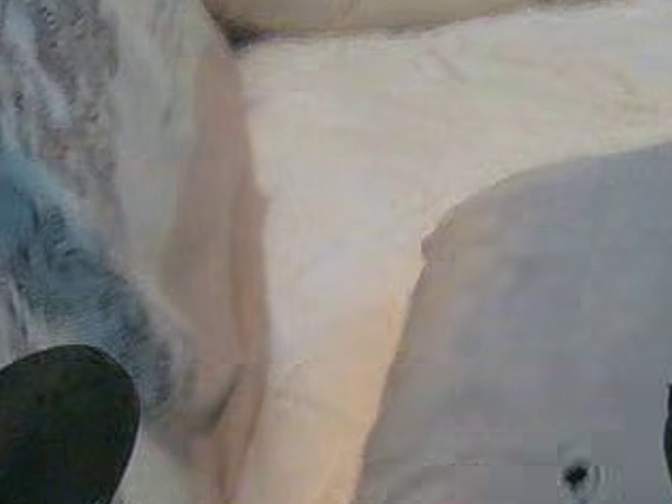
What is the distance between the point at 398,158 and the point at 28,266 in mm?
617

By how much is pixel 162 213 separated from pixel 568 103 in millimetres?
545

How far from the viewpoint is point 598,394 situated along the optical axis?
0.289 meters

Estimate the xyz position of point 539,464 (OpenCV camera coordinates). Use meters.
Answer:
(0.065, 0.068, 0.273)

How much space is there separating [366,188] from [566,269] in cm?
43.4

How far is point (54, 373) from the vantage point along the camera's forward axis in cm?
9.2

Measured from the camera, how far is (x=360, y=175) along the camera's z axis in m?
0.806

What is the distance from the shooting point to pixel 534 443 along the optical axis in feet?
0.920

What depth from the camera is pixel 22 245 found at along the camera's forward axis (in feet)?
0.779

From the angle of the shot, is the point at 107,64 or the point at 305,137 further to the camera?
the point at 305,137

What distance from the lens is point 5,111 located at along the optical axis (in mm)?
289

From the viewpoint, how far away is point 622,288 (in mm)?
335

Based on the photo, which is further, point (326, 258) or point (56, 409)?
point (326, 258)

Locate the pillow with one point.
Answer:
[639,458]

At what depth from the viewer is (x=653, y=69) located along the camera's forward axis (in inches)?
38.77

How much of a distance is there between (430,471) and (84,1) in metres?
0.310

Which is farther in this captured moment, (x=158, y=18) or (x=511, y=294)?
(x=158, y=18)

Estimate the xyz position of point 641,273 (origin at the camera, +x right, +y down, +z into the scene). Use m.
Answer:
(0.119, 0.009, 0.341)
